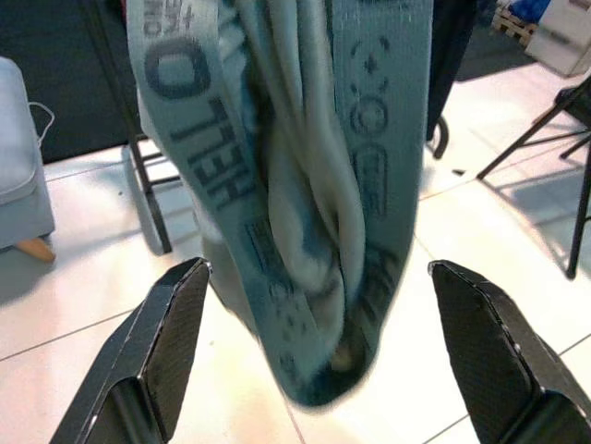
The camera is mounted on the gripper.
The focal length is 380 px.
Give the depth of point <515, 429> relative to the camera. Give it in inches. 2.8
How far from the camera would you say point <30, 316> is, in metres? 0.831
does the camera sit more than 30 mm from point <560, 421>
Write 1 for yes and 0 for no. 1
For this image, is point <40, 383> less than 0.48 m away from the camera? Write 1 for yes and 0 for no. 0
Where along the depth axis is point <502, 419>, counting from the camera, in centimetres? 7.2
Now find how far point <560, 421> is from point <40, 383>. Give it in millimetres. 948
